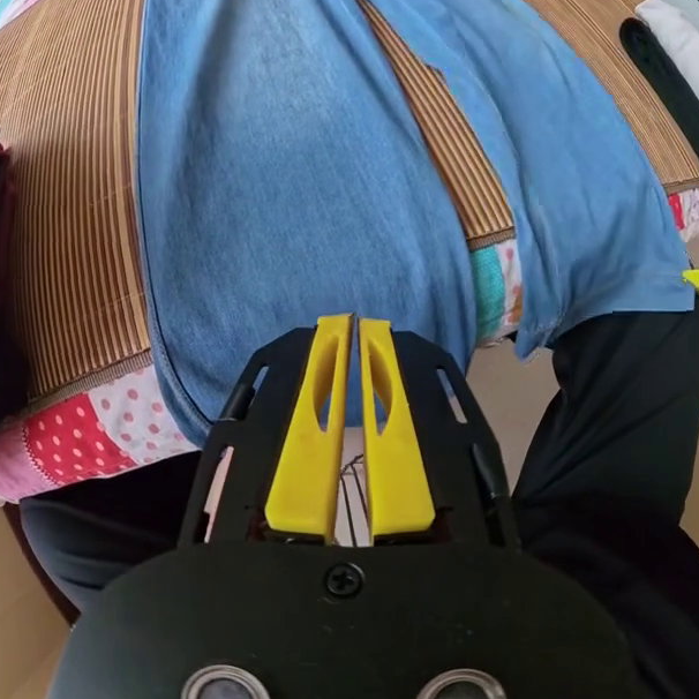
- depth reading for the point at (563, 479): 29 centimeters.
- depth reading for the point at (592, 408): 30 centimeters.
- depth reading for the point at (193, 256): 20 centimeters.
